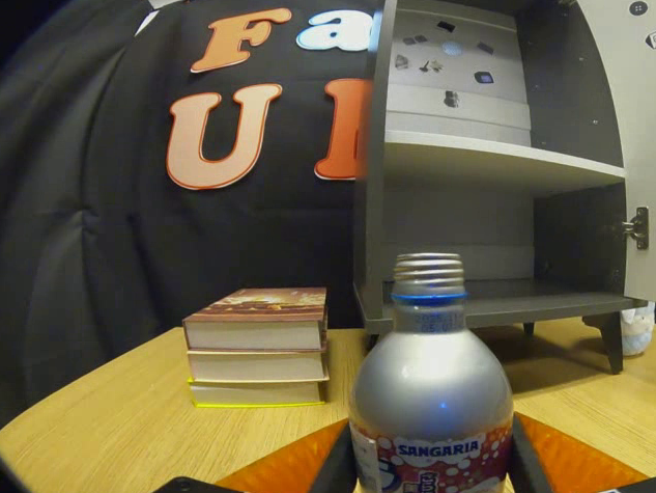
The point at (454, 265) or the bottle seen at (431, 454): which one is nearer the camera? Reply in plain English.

Checking the point at (454, 265) against the bottle seen at (431, 454), the one with less depth is the bottle seen at (431, 454).

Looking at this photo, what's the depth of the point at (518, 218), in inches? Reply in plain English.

Relative to the camera, the point at (518, 218) sits at a depth of 22.3 inches.

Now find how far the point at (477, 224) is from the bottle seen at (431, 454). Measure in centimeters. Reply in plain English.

The vector from the bottle seen at (431, 454) to the point at (477, 224) has a length of 56.2 centimeters.

